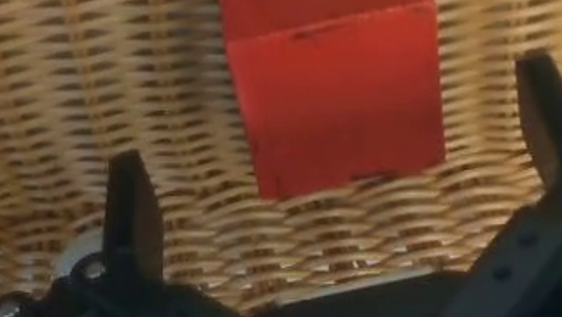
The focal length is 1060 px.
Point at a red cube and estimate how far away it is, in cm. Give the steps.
Pixel: (328, 2)
Edge pixels: (232, 70), (437, 30)
Span in the image = √((437 - 232)² + (70 - 30)²) = 209 px
Actual span ≈ 4.8 cm
Depth = focal length · actual span / span in the image = 1060 · 4.8 / 209 = 24.3 cm
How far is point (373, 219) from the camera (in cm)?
34.1
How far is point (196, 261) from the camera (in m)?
0.34
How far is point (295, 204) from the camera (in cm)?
34.6
